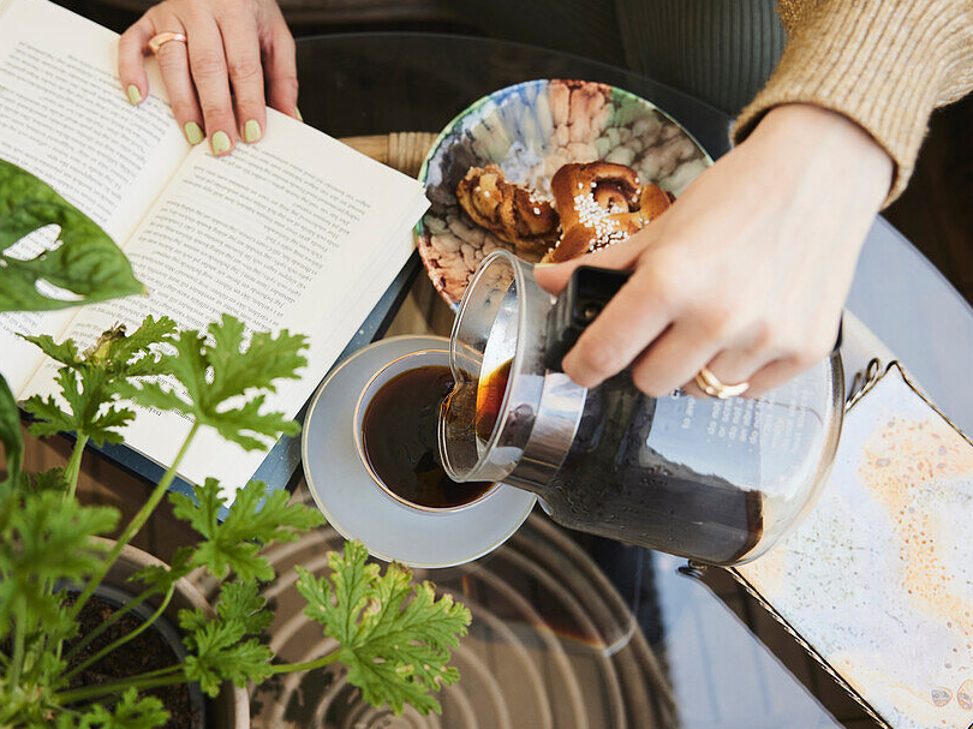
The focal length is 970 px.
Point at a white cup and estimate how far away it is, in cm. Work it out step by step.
Pixel: (364, 410)
Endpoints: (391, 362), (421, 513)
Size in pixels = √((421 − 391)² + (513 − 362)²) = 154 px
True size ≈ 8.8 cm
Depth = focal length × true size / size in pixels = 970 × 8.8 / 154 = 55.4 cm
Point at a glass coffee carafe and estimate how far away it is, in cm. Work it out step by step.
Pixel: (625, 429)
Endpoints: (451, 358), (811, 501)
Size in pixels = √((811 − 451)² + (501 − 358)²) = 387 px
True size ≈ 17.9 cm
Depth = focal length × true size / size in pixels = 970 × 17.9 / 387 = 44.9 cm
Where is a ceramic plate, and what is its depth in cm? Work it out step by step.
Pixel: (536, 156)
Endpoints: (417, 229), (657, 108)
Size in pixels = √((657 − 417)² + (229 − 108)²) = 269 px
True size ≈ 17.5 cm
Depth = focal length × true size / size in pixels = 970 × 17.5 / 269 = 63.1 cm
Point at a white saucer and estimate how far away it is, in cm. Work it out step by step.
Pixel: (370, 500)
Endpoints: (317, 394), (465, 560)
Size in pixels = √((465 − 317)² + (560 − 394)²) = 222 px
True size ≈ 12.3 cm
Depth = focal length × true size / size in pixels = 970 × 12.3 / 222 = 53.7 cm
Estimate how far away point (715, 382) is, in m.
0.439
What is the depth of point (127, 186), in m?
0.583
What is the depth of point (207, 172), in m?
0.592
